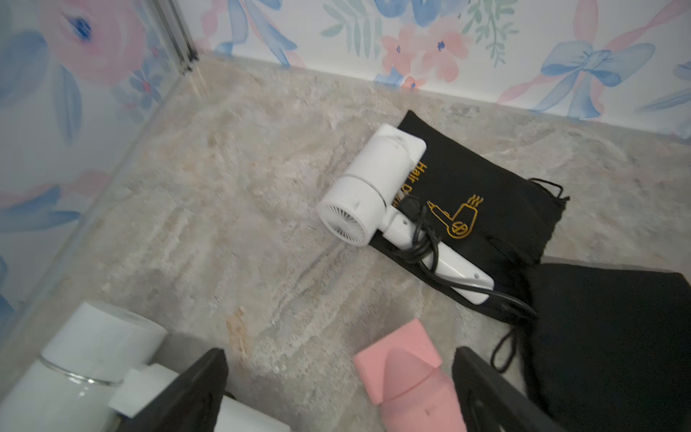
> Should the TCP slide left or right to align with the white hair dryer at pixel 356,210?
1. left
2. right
2. right
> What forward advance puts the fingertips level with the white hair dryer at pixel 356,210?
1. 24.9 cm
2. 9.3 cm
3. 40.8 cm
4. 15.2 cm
4. 15.2 cm
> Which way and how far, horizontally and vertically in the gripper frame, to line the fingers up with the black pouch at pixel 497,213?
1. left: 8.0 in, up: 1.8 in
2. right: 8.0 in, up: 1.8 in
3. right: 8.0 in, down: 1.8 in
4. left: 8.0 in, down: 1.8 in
3. right: 8.0 in, down: 1.8 in
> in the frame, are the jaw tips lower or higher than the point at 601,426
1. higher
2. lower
1. higher
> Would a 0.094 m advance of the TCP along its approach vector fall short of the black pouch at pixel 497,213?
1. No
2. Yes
2. Yes
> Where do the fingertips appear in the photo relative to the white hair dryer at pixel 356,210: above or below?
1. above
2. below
2. below
